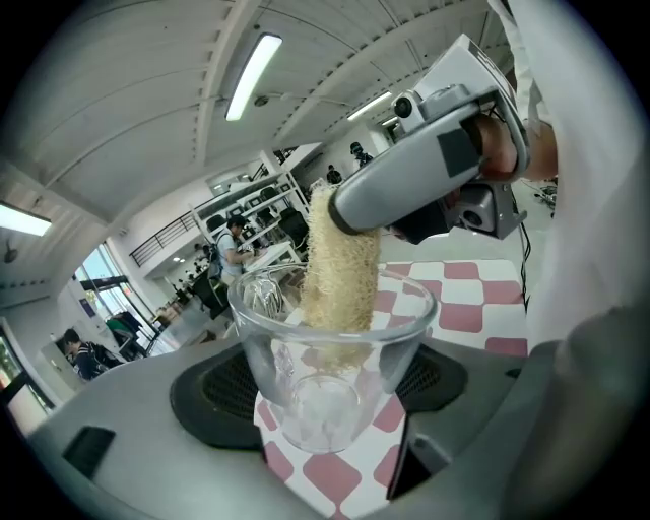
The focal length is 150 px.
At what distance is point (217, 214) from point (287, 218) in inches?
47.21

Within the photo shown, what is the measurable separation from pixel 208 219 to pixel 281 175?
182.8 centimetres

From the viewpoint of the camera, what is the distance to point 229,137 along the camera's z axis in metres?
2.12

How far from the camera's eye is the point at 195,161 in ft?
6.62

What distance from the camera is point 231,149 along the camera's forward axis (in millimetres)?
2522

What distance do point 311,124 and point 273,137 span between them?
1.04 m

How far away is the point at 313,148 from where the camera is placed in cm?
483.4

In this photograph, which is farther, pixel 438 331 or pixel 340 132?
pixel 340 132

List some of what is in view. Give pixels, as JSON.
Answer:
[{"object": "clear glass cup", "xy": [325, 356]}, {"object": "scrubber", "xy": [340, 275]}]

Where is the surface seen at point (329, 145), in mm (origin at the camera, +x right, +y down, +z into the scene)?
(131, -4281, 4993)

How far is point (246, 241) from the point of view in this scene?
7.829 ft

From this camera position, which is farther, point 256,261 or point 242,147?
point 242,147

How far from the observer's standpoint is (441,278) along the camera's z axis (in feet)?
1.07

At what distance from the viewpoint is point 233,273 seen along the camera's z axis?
5.978ft

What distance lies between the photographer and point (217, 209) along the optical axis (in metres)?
2.38

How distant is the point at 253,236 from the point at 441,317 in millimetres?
2718

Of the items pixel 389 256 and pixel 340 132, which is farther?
pixel 340 132

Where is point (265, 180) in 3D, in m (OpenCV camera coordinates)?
(-1.182, -1.548, 2.688)
